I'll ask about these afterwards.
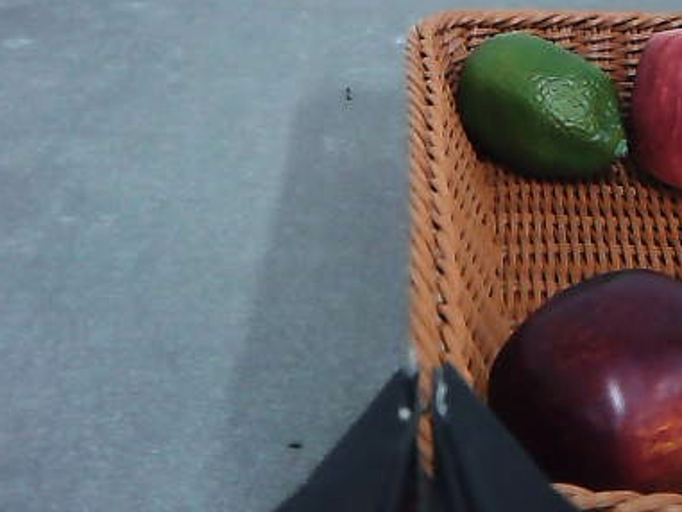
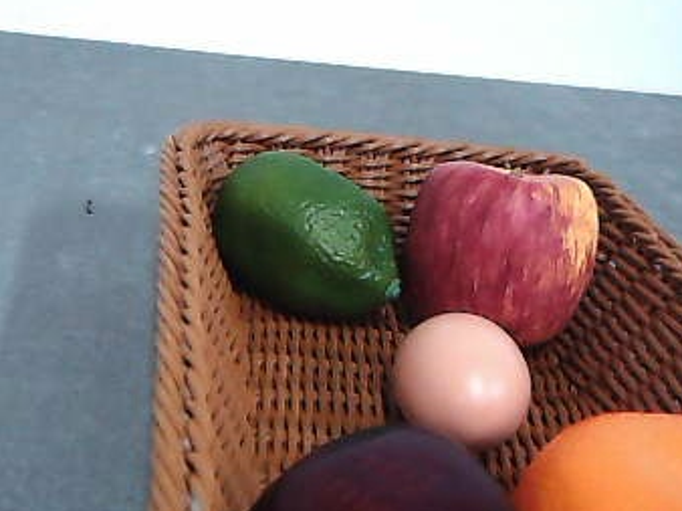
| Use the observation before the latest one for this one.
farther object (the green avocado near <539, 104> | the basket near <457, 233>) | green avocado |
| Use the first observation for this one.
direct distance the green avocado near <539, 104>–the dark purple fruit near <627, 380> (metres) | 0.172 |
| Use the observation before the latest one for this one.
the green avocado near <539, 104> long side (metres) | 0.082 |
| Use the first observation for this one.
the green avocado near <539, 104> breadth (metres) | 0.057 |
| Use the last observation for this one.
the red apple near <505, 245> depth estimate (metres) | 0.331 |
